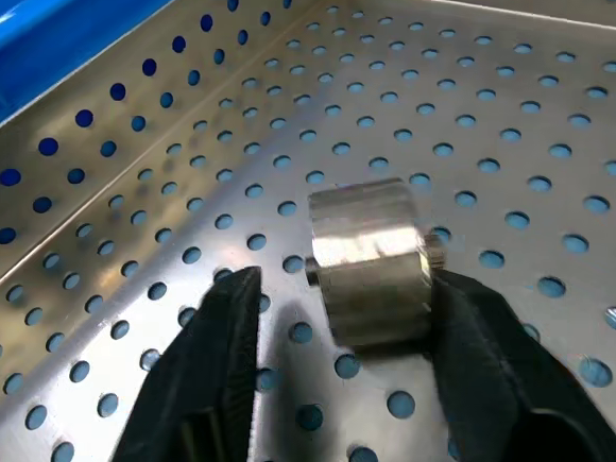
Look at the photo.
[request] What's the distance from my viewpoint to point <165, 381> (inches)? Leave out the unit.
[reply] 2.6
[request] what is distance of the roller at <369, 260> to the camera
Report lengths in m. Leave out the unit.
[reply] 0.090
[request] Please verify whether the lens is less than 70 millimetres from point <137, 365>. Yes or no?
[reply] No.
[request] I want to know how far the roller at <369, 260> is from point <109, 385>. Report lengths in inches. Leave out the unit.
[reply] 3.2
